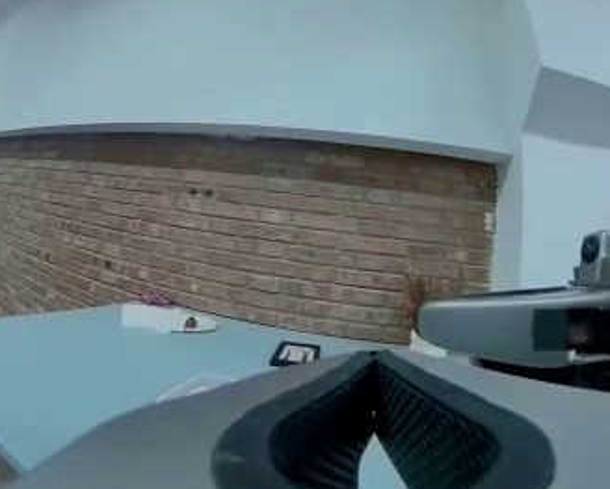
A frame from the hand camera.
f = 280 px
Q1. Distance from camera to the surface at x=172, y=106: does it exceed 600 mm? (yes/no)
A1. Yes.

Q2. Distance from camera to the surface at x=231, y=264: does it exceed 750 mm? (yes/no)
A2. Yes.

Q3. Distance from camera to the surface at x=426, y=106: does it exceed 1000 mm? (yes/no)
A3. No.

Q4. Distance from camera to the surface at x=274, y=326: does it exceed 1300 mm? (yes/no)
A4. No.

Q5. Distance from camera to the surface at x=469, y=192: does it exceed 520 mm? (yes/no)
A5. Yes.

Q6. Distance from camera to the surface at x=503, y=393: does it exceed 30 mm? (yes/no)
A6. Yes.

